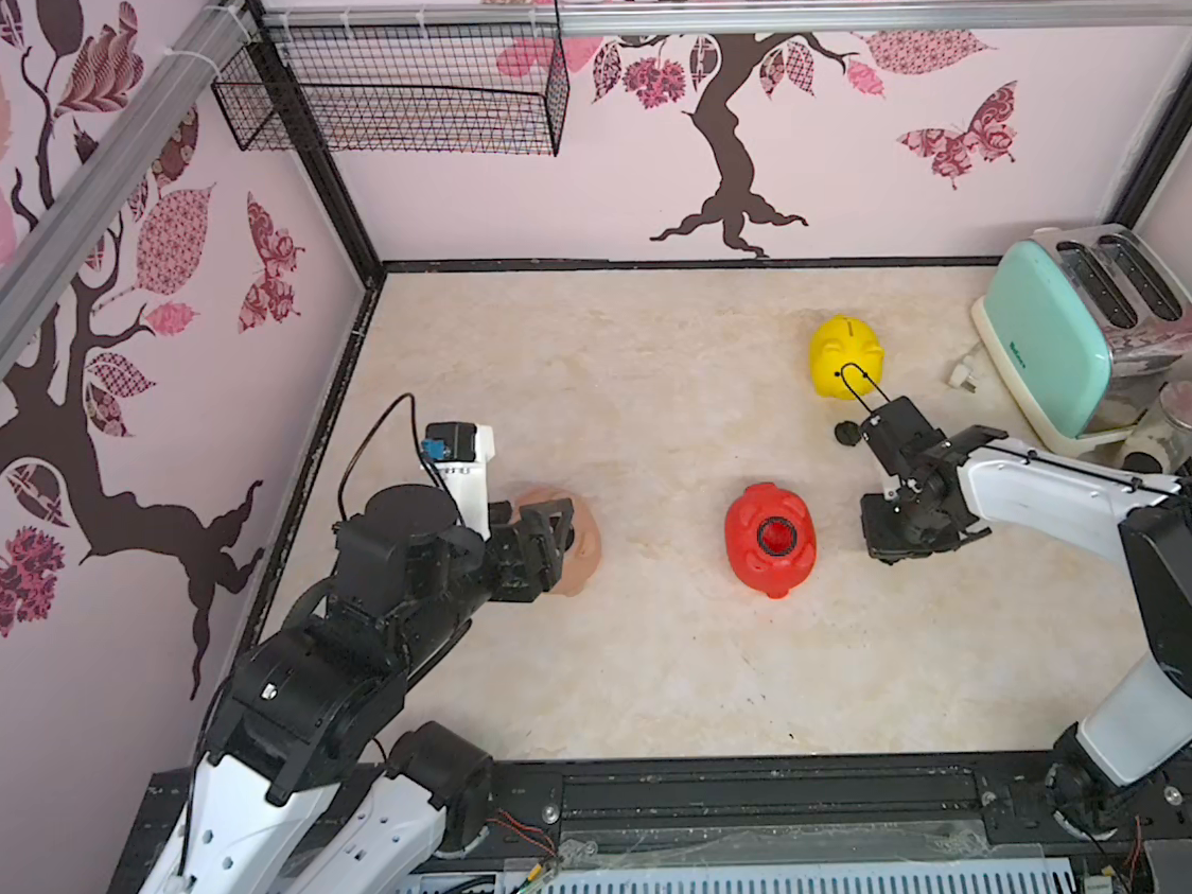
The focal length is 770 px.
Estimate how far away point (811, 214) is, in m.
1.237
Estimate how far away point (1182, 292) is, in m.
0.946
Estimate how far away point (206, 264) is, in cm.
86.6
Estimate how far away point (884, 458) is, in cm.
78.4
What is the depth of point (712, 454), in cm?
102.2
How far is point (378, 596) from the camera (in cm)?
46.7
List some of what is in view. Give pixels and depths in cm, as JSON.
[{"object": "glass spice jar", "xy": [1171, 428], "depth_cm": 88.4}, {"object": "yellow piggy bank", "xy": [846, 355], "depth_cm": 101.7}, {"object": "mint green toaster", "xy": [1088, 332], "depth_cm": 91.6}, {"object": "black wire basket", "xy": [367, 72], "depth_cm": 96.5}]
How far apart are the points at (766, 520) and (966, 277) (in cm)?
59.8
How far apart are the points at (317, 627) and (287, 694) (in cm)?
5.7
